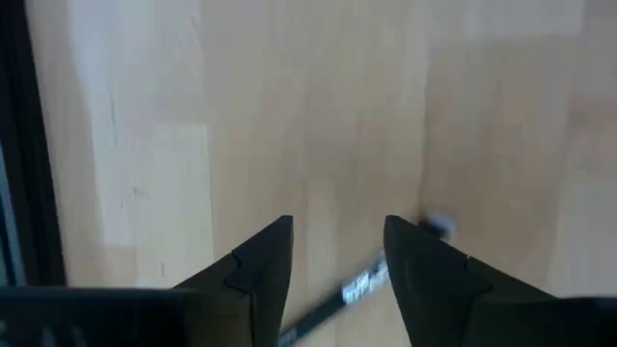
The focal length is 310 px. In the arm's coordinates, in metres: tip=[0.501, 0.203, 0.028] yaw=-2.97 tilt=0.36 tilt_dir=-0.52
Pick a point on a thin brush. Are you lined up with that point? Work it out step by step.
Thin brush: pixel (362, 285)
Spot straight below the gripper: (348, 219)
Error right in the image ≈ 0.005 m
Error up in the image ≈ -0.027 m
Image right, in the arm's axes = (cos(yaw), sin(yaw)) = (cos(-2.97), sin(-2.97)) = (-0.985, -0.171)
Image up, in the arm's axes = (-sin(yaw), cos(yaw)) = (0.171, -0.985)
Move = error right × image right + error up × image up = 0.005 × (-0.985, -0.171) + (-0.027) × (0.171, -0.985) = (-0.010, 0.026) m
Goal = tip + move = (0.501, 0.203) + (-0.010, 0.026) = (0.491, 0.229) m
Distance to move = √((-0.010)² + 0.026²) = 0.028 m
Lined up (within 0.02 m)? 0.028 ≥ 0.02, so no
